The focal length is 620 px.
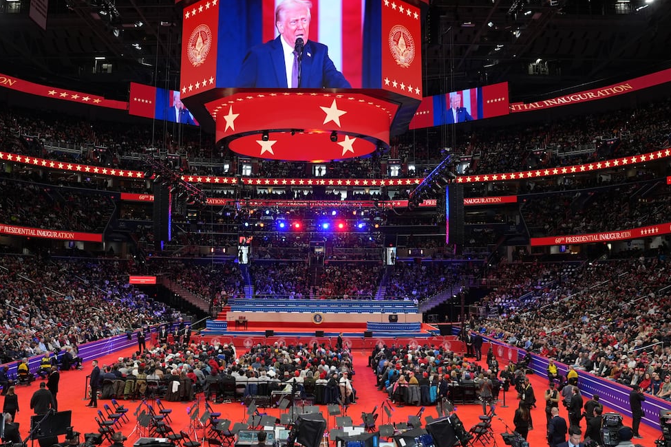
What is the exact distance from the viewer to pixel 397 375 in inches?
859

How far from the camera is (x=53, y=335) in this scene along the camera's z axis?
90.0 ft

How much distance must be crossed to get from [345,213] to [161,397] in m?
29.1

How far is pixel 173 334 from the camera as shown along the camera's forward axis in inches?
1285

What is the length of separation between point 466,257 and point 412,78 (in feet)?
104

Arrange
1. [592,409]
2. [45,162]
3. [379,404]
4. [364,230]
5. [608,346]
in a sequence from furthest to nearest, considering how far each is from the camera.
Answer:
[364,230], [45,162], [608,346], [379,404], [592,409]

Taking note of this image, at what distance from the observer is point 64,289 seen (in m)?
36.0

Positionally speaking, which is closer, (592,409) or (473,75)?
(592,409)

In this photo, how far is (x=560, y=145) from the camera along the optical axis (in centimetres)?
4391

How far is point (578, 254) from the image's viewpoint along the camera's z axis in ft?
146

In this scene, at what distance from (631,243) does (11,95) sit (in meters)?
44.8

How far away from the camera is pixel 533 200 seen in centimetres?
4824

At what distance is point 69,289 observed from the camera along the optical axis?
36.3 m

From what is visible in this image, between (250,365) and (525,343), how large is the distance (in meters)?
13.4

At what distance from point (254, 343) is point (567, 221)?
2339cm

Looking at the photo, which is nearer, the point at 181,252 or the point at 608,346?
the point at 608,346

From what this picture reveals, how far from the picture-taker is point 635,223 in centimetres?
3539

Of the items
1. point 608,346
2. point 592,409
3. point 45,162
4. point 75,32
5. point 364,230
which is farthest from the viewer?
point 364,230

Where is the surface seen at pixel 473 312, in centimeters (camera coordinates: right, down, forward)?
(909, 585, 4141)

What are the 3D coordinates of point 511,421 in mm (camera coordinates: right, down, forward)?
(5093, 5723, 18395)

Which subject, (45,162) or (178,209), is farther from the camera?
(45,162)

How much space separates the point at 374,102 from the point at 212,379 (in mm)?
10289

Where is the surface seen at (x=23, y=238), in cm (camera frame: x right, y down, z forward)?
(-2222, 105, 4307)
